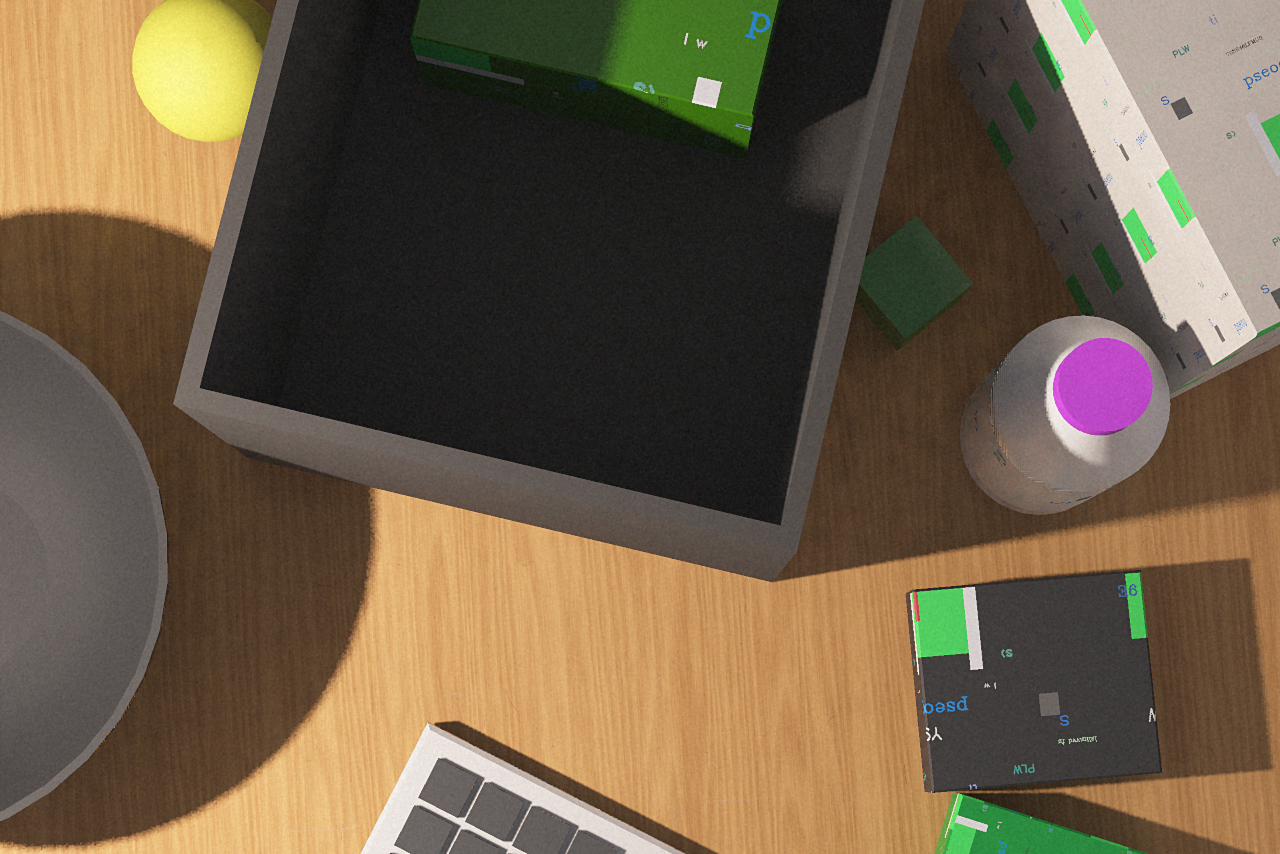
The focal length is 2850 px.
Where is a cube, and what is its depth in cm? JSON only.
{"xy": [909, 283], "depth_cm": 103.3}
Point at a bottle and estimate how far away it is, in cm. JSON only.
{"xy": [1065, 415], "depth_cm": 91.2}
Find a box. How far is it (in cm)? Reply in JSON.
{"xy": [1033, 681], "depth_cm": 102.1}
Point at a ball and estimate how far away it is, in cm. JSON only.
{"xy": [201, 65], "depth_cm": 101.8}
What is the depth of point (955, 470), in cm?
105.8
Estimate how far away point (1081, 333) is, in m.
0.940
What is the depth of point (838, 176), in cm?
106.8
